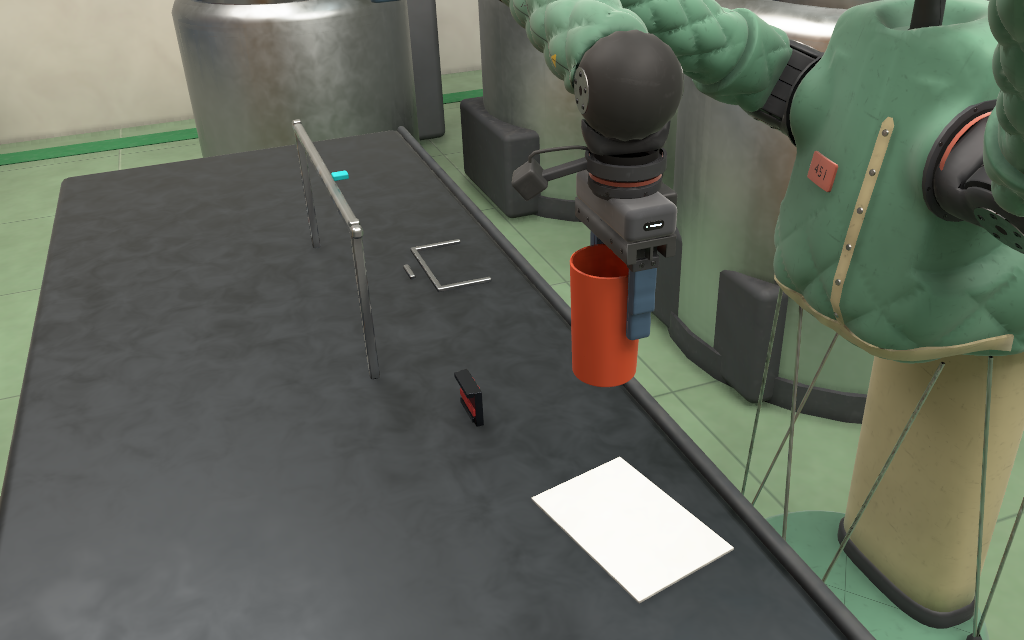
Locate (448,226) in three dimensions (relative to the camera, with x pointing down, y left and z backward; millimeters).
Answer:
(-180, 122, -1722)

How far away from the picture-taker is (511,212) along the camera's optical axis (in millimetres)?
3866

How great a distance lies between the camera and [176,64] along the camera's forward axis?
524.7cm

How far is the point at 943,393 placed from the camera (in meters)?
1.452

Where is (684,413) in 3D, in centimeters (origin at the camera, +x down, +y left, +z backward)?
(27.2, -50.1, -260.4)

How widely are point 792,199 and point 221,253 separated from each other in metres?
1.007

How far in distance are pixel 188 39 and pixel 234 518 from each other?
2.968m

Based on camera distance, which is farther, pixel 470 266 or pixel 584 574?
pixel 470 266

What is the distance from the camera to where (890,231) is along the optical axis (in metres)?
1.186

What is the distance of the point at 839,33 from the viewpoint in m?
1.263

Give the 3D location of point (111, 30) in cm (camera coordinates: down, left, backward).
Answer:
(-163.1, 225.7, -504.9)

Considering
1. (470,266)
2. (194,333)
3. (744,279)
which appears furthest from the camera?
(744,279)

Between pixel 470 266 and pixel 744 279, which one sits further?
pixel 744 279

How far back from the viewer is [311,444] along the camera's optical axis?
44.68 inches

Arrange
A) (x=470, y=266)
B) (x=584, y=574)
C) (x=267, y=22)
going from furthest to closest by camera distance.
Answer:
(x=267, y=22) → (x=470, y=266) → (x=584, y=574)

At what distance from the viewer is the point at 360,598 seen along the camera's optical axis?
2.977 feet

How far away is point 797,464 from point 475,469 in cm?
154.7

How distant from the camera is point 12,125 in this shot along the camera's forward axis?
16.697ft

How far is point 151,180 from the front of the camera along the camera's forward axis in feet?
6.589

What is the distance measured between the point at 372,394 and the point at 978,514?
1036 millimetres

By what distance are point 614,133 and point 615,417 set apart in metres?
0.519

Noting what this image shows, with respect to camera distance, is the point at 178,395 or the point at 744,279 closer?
the point at 178,395

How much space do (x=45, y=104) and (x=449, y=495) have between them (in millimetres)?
5020
